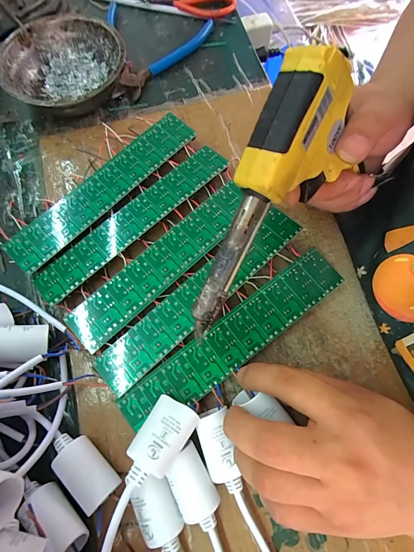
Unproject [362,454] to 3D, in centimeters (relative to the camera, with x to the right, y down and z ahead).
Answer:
(8.1, 9.4, 15.8)

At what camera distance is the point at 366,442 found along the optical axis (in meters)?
0.160

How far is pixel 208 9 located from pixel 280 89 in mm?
314

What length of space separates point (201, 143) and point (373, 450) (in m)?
0.298

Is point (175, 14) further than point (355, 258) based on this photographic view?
Yes

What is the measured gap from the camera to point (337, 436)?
0.533 ft

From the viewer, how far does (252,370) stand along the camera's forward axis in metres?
0.206

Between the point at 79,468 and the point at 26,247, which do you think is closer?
the point at 79,468

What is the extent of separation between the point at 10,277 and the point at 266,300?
23.0 cm

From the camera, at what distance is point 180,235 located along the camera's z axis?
268mm

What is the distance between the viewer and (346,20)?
1.590m

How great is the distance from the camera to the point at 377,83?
0.856 ft

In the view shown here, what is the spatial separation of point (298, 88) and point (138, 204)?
6.32 inches

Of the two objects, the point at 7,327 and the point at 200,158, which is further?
the point at 200,158

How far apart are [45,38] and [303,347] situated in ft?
1.370

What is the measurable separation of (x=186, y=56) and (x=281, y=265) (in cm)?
27.6

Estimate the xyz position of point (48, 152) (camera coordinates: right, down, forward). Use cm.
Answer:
(-16.3, -12.6, 31.7)

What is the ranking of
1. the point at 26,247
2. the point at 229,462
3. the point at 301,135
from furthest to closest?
1. the point at 26,247
2. the point at 229,462
3. the point at 301,135

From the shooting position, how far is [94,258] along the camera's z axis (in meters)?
0.258

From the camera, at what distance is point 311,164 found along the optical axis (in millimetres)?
198

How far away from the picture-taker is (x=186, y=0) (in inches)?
15.51

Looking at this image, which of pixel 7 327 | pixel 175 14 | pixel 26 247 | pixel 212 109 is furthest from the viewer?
pixel 175 14

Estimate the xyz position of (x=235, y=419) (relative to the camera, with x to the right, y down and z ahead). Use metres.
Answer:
(0.017, 0.087, 0.182)
